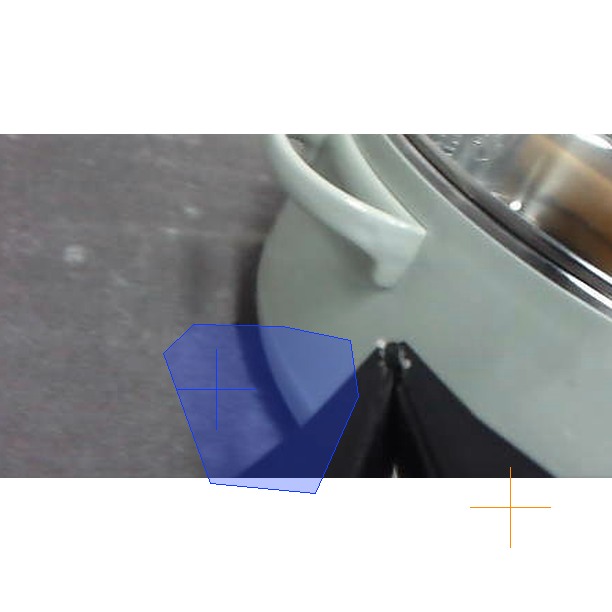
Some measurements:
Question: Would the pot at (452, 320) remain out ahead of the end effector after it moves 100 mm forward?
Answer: Nope.

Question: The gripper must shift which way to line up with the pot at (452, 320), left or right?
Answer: Right.

